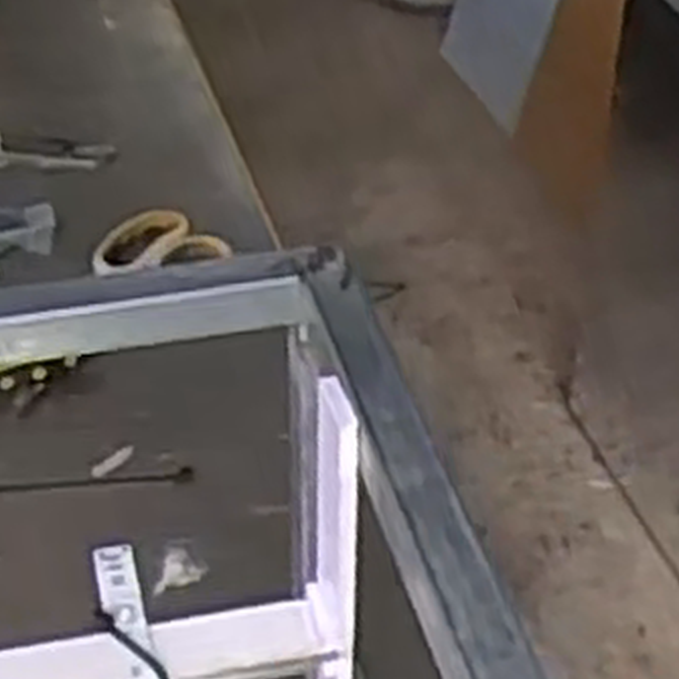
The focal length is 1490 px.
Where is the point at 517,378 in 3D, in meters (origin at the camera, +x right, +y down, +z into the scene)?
(0.238, 0.052, 2.000)

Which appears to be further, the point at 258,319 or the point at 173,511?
the point at 173,511

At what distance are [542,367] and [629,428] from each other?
0.504 ft

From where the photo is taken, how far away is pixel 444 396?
1.981 metres

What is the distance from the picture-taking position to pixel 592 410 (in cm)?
194.3

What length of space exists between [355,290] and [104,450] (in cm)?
27.4

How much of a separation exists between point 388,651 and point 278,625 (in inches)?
4.28

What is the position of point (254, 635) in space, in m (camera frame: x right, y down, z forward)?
(-0.030, 0.104, 0.521)

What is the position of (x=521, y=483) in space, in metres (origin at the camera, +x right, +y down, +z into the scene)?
(0.225, 0.178, 1.847)

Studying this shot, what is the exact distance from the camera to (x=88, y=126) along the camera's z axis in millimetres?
986

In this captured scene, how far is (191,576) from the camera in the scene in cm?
68.4

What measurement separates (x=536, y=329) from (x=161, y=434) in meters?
1.377

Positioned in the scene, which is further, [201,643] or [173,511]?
[173,511]

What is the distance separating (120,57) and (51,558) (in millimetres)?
504

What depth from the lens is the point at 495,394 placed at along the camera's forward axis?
1.982 meters

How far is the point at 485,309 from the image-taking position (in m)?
2.121

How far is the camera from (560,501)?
1816 mm

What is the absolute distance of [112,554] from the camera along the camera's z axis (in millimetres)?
543

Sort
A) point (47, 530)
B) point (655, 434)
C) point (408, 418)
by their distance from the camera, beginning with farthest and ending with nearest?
point (655, 434) → point (47, 530) → point (408, 418)

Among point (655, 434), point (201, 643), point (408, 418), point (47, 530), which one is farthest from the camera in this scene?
point (655, 434)

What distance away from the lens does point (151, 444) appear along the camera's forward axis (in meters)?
0.745

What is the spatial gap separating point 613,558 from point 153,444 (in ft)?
3.608
